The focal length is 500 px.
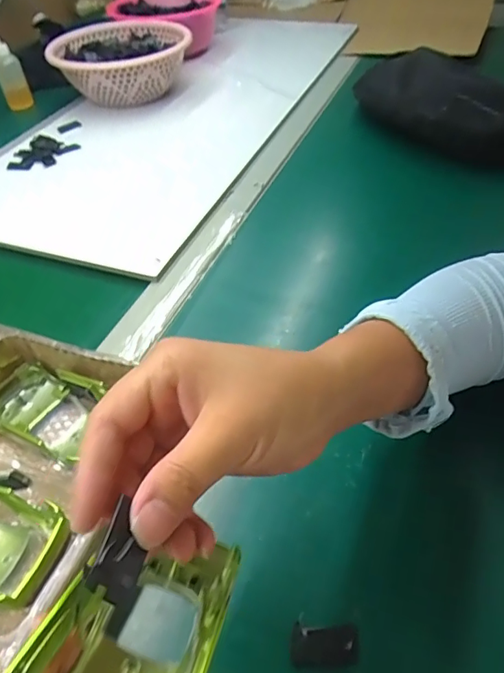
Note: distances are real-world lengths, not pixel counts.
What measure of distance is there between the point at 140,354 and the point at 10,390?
9.9 cm

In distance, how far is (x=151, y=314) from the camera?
429mm

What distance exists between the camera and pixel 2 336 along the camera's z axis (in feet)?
1.180

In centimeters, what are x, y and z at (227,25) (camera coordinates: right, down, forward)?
(-4.7, -59.6, 95.2)

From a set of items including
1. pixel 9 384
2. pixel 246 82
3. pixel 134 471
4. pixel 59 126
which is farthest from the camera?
pixel 246 82

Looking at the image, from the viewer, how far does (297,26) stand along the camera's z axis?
0.938m

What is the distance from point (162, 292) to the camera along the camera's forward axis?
45.3 centimetres

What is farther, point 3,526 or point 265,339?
point 265,339

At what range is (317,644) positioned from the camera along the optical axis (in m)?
0.254

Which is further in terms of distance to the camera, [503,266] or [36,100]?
[36,100]

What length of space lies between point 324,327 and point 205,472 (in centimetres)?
26.1

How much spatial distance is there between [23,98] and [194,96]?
26.1 centimetres

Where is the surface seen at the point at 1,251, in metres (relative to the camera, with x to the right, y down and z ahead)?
(-0.260, -0.088, 0.515)

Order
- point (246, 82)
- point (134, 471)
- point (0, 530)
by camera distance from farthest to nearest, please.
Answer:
point (246, 82), point (0, 530), point (134, 471)

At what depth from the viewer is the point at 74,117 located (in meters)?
0.693

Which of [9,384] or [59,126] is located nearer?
[9,384]

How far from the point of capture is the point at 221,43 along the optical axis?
1.000 m

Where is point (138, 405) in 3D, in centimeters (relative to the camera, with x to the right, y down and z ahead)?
(-4.2, 2.6, 18.5)

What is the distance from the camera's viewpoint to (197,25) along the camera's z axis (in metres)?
0.780

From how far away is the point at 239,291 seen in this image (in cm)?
44.3

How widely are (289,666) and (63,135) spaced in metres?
0.664

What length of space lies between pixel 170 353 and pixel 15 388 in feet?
0.760

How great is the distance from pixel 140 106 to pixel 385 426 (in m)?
0.635
